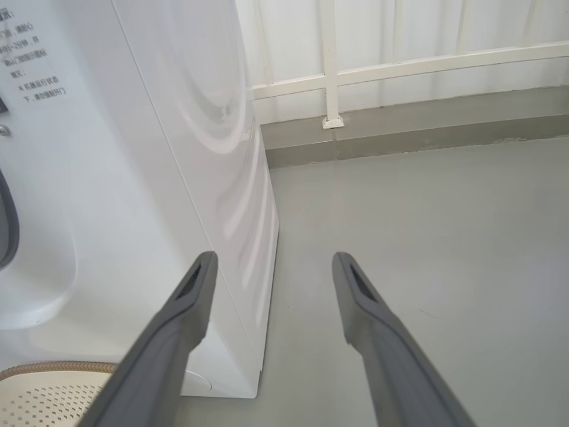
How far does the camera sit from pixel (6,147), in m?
0.203 m or so.
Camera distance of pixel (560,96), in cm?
About 92.0 cm from the camera.
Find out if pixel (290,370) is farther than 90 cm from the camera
no
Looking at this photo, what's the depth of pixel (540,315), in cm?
That's 47.6 cm.
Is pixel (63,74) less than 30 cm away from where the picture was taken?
yes
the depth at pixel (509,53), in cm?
The depth is 89.4 cm.
